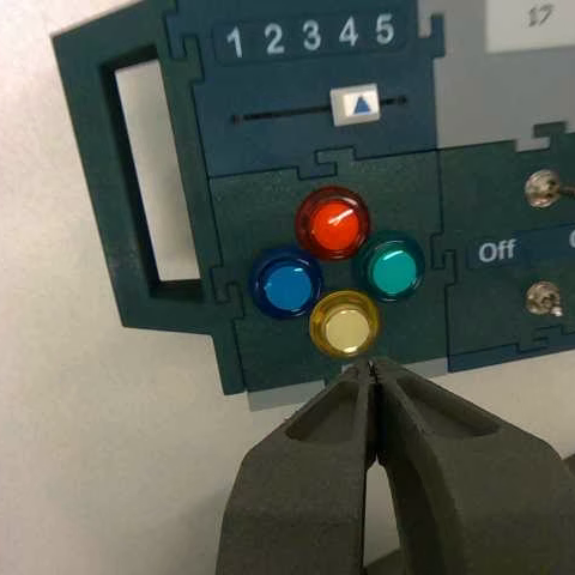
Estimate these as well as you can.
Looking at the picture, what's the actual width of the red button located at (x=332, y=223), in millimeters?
about 32 millimeters

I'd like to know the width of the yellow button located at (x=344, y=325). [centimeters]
about 3.2 centimeters

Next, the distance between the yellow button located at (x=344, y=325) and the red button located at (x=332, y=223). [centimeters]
about 4.6 centimeters

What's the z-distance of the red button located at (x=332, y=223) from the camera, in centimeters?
about 21.7 centimeters

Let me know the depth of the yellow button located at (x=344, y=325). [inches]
about 9.1 inches

